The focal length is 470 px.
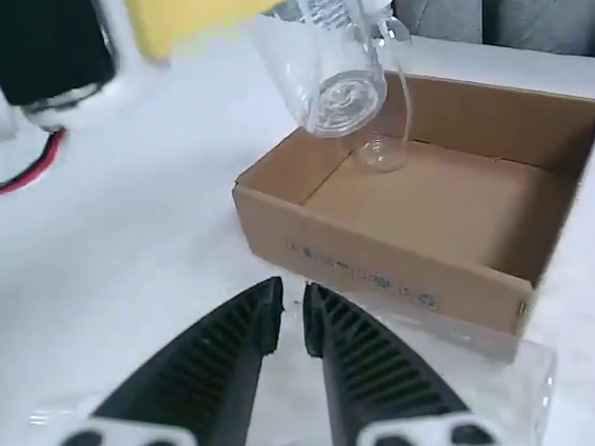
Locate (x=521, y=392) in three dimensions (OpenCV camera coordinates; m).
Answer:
(0.100, 0.076, 0.210)

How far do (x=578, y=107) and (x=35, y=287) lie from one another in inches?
13.91

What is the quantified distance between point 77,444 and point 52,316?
0.818 feet

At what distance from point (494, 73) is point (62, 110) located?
416 millimetres

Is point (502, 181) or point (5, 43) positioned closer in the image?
point (5, 43)

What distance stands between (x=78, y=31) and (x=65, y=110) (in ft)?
0.056

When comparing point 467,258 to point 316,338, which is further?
point 467,258

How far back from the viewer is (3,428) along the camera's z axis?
24.3 centimetres

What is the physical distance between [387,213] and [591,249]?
11.8 centimetres

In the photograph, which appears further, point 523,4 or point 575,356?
point 523,4

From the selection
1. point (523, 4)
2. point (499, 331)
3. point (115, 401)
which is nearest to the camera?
point (115, 401)

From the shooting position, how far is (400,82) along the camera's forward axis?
0.323 meters

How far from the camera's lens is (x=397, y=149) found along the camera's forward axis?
355mm

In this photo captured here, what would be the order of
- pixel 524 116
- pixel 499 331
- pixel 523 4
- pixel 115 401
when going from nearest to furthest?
1. pixel 115 401
2. pixel 499 331
3. pixel 524 116
4. pixel 523 4

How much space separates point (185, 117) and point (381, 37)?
9.04 inches

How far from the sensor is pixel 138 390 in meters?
0.087

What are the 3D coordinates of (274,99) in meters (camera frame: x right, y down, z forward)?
(-0.022, -0.119, 0.456)

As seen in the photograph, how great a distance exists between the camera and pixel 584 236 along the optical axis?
0.270m

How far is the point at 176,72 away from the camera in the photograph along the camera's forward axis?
0.534 meters

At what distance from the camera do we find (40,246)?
1.126ft

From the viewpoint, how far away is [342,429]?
0.278 feet

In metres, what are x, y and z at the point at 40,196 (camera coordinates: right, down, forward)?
(-0.205, -0.022, 0.389)

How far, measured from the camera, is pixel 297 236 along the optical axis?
10.01 inches
